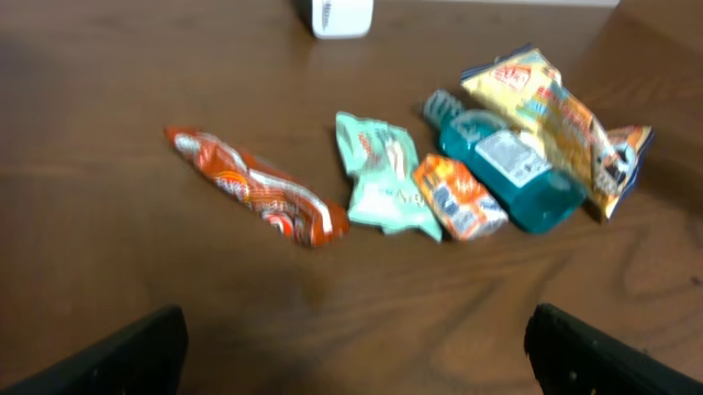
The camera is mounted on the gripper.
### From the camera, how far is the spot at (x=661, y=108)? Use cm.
Depth: 53.6 centimeters.

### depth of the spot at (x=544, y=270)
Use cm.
The spot at (x=544, y=270) sits about 29.3 centimeters away.

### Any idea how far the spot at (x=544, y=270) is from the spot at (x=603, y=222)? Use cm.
Best guess: 10.7 centimeters.

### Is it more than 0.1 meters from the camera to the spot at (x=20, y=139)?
Yes.

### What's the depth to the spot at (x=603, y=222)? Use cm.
Around 34.4 centimeters.

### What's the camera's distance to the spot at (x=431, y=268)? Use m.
Around 0.274 meters.

